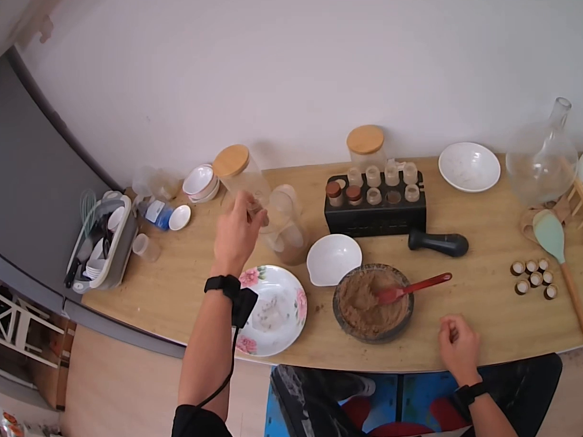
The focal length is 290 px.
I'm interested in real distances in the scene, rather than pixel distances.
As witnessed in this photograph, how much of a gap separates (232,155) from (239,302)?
1.238 feet

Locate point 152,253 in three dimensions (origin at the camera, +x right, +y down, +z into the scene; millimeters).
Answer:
(-448, 115, 862)

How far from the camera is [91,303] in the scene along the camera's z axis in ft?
2.730

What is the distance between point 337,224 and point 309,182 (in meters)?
0.186

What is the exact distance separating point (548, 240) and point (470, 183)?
232mm

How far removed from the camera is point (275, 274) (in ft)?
2.071

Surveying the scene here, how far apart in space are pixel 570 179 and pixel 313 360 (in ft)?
2.377

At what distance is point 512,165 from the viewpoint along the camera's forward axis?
489 mm

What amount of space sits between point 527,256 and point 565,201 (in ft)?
0.616

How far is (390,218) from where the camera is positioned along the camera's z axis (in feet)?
1.918

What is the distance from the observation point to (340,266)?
0.565 metres

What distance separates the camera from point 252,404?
1118 mm

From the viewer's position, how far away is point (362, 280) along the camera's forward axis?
497 millimetres

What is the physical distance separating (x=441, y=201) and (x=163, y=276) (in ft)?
2.566

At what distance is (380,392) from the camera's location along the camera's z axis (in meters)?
0.899

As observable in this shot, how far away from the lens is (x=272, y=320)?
597 mm

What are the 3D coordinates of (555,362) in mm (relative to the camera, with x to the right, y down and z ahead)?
(553, 345, 388)

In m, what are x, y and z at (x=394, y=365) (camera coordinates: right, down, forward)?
(0.177, 0.278, 0.472)
